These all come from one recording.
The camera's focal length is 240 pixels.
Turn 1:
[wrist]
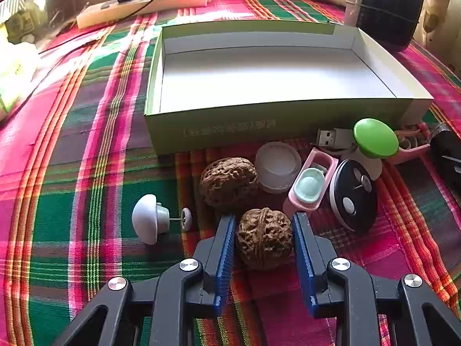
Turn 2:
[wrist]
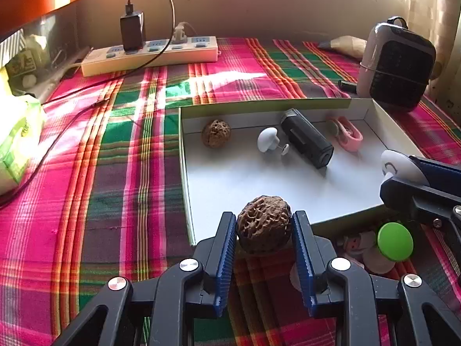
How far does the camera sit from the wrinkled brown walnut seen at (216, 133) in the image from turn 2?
22.2 cm from the camera.
